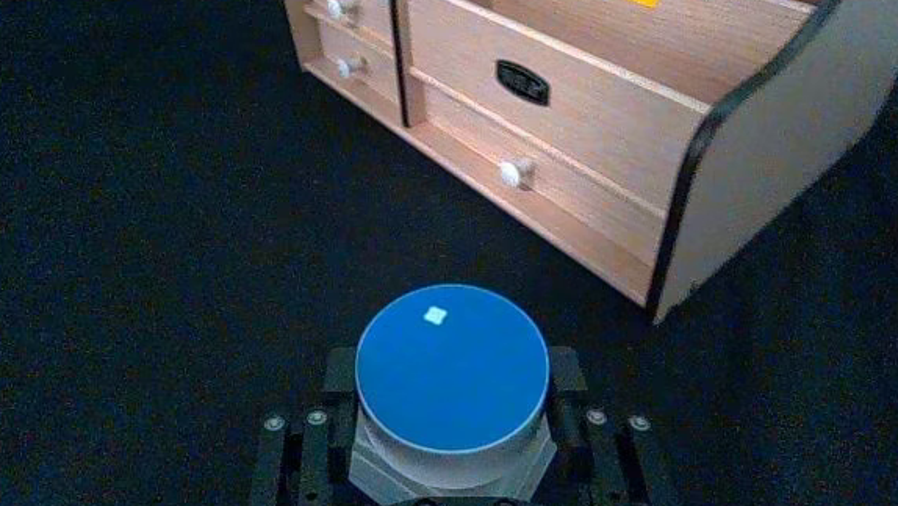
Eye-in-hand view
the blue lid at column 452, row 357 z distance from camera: 14.8 cm.
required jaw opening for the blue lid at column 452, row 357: 4.5 cm.
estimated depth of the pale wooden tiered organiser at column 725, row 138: 19.0 cm.
